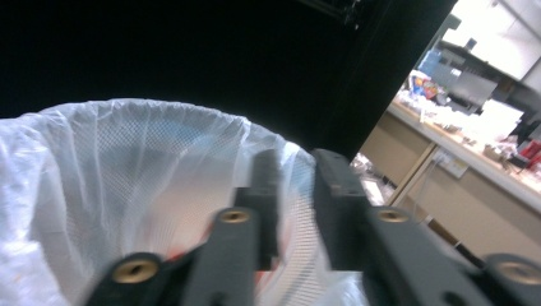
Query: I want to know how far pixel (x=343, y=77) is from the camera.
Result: 1.04 m.
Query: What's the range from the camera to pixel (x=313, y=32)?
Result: 0.88 m.
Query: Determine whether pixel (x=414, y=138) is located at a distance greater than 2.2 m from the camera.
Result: No.
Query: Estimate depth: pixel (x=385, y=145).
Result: 1.72 m.
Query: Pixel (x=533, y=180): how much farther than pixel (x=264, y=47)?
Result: 0.42 m.
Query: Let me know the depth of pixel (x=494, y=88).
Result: 3.80 m.
